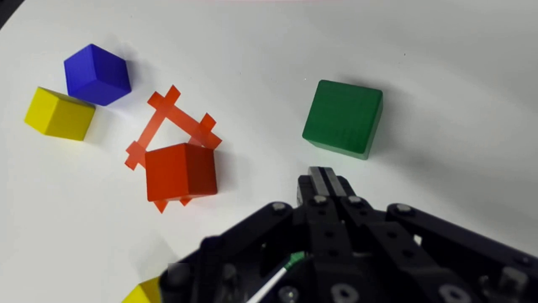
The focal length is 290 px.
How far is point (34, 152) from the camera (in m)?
0.427
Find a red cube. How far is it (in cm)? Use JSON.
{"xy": [180, 172], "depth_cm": 26.7}
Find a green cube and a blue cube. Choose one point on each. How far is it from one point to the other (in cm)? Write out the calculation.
Green cube: pixel (338, 118), depth ≈ 21.9 cm
Blue cube: pixel (96, 75), depth ≈ 32.9 cm
Difference in the image plane ≈ 25.6 cm
Depth difference = 32.9 − 21.9 = 11.0 cm
Total distance = √(difference in the image plane² + depth difference²) = √(25.6² + 11.0²) = 27.9 cm
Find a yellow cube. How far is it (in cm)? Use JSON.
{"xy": [61, 117], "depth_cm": 35.6}
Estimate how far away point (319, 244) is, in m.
0.089
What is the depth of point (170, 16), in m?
0.365
